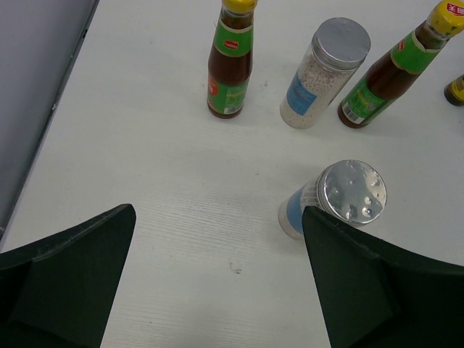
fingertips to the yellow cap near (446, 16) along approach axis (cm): 18.8
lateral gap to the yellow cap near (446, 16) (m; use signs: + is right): 0.198
